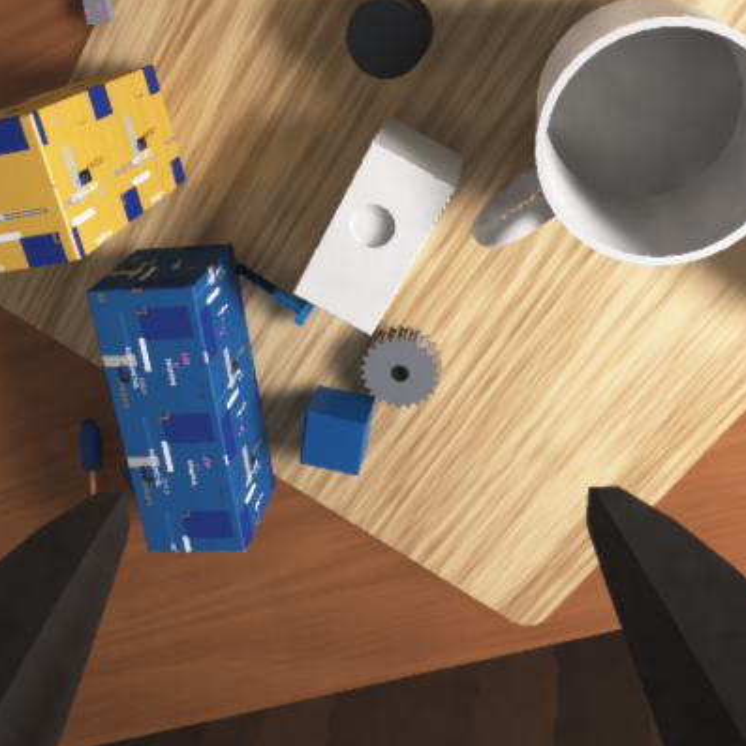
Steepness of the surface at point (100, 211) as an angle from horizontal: 90°
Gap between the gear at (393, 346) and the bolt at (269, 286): 3.2 cm
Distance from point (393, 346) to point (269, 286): 6.4 cm
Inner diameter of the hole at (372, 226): 1.9 cm
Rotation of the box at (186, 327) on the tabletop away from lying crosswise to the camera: 83°
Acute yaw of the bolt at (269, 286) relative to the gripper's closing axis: 33°
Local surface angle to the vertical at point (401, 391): 89°
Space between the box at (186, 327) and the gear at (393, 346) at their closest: 5.6 cm
